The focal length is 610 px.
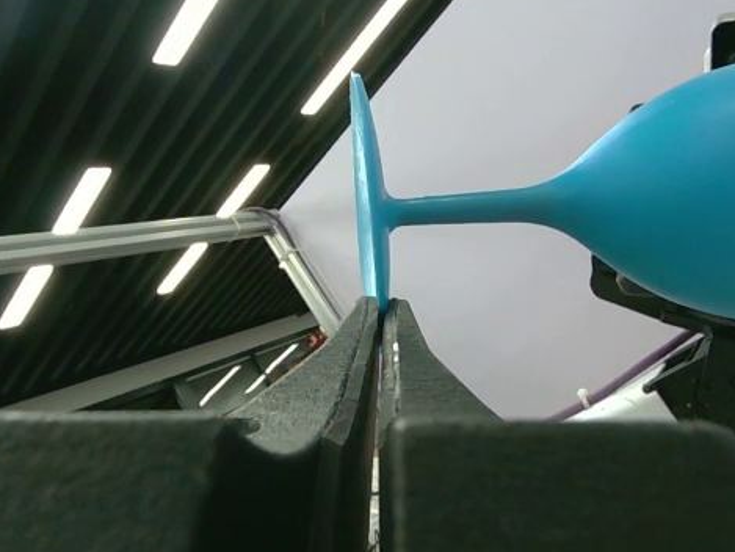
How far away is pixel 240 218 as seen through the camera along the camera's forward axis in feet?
3.11

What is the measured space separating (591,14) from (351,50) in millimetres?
2192

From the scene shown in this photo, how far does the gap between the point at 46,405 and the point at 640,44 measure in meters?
3.78

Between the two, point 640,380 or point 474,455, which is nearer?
point 474,455

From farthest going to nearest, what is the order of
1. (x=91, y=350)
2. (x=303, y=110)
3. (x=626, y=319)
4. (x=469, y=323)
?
(x=91, y=350), (x=303, y=110), (x=469, y=323), (x=626, y=319)

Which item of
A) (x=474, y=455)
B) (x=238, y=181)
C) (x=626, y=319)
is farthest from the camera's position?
(x=238, y=181)

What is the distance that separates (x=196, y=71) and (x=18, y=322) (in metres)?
1.55

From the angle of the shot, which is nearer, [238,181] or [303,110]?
[303,110]

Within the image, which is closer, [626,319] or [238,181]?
[626,319]

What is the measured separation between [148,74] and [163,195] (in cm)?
77.8

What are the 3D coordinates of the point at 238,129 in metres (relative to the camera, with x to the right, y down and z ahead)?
(-0.575, -0.661, 2.745)

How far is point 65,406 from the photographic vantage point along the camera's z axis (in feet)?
12.01

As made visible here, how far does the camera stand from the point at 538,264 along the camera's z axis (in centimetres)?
77.1

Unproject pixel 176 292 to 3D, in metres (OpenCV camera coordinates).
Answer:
(-1.110, 0.090, 3.650)

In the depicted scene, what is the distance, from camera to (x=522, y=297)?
0.79m

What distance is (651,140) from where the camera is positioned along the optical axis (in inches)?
5.08

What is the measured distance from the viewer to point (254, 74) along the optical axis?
8.164ft

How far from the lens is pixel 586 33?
0.69 meters

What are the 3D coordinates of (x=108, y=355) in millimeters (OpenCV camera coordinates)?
(-1548, 469, 3801)

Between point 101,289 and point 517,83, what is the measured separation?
113.47 inches

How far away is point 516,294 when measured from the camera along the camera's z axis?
2.613 feet

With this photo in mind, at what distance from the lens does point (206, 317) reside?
4156 millimetres

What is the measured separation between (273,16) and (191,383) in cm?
266.2
